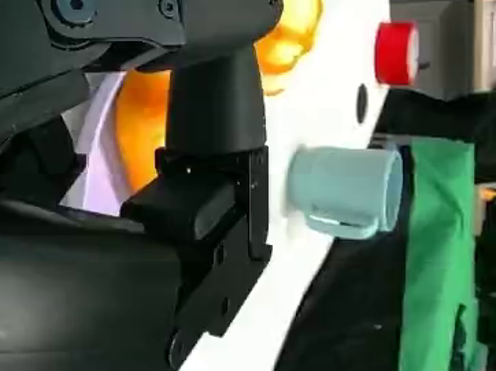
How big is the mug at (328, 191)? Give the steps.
Real size ≈ 11.3 cm
Edges: (286, 190), (400, 195)
Size in the image = √((400 - 286)² + (195 - 190)²) = 114 px
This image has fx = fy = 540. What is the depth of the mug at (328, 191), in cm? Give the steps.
Distance = focal length × real size / size in the image = 540 × 11.3 / 114 = 53.5 cm
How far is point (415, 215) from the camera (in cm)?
104.7
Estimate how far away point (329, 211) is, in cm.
50.3
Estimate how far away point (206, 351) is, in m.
0.43
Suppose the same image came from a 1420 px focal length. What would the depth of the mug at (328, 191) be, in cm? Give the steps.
Distance = focal length × real size / size in the image = 1420 × 11.3 / 114 = 140.8 cm
